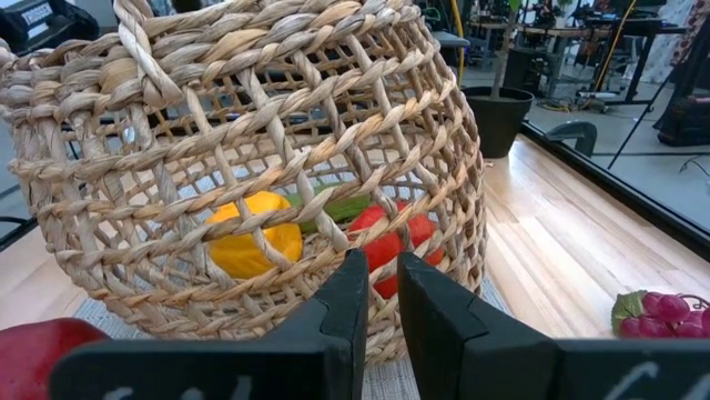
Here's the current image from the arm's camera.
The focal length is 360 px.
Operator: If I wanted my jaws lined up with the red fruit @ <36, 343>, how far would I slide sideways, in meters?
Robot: Best guess: 0.166 m left.
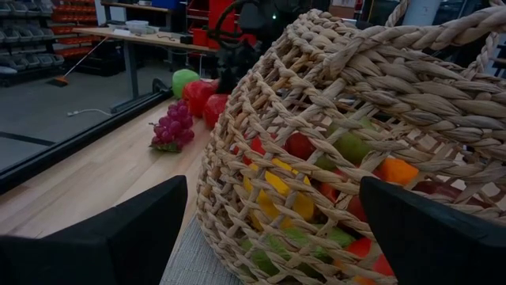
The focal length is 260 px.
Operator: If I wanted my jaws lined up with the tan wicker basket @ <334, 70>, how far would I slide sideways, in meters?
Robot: Best guess: 0.034 m right.
